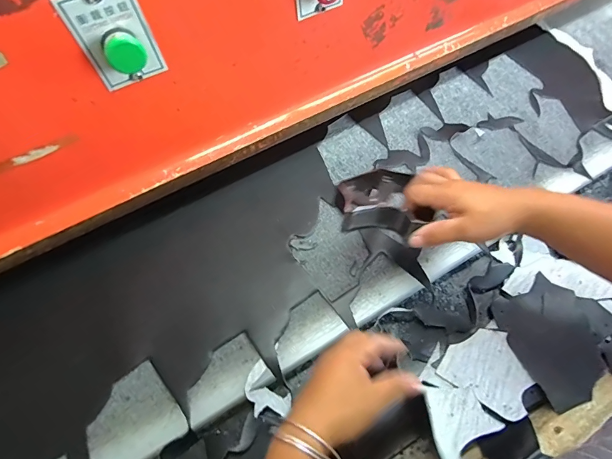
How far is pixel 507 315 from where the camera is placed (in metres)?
0.47

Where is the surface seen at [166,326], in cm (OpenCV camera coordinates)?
(-17.3, 12.2, 49.7)

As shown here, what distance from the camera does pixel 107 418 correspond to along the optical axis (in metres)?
0.43

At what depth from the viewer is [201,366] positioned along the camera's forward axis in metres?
0.45

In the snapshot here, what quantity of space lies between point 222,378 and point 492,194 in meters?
0.36

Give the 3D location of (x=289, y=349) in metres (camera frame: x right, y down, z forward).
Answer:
(-0.019, 0.142, 0.453)

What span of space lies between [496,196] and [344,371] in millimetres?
226

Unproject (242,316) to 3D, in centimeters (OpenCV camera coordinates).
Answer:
(-7.8, 10.8, 48.2)

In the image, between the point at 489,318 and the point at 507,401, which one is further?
the point at 489,318

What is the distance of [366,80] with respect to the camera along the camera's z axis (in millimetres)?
562

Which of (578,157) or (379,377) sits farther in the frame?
(578,157)

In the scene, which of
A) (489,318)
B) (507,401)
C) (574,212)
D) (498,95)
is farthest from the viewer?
(498,95)

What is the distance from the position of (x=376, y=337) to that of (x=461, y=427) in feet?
0.47

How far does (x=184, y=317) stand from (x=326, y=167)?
0.29 meters

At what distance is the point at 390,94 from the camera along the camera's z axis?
60.7 cm

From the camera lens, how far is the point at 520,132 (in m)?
0.58

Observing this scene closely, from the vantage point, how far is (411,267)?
48.8 centimetres

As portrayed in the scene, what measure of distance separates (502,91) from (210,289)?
581 millimetres

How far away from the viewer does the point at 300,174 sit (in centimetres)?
58.7

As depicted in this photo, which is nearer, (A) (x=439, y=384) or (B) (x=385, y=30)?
(A) (x=439, y=384)

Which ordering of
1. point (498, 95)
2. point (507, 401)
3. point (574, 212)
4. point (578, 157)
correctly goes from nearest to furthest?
point (574, 212) < point (507, 401) < point (578, 157) < point (498, 95)

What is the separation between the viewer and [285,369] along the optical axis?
1.452ft

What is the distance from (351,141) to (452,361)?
13.85 inches
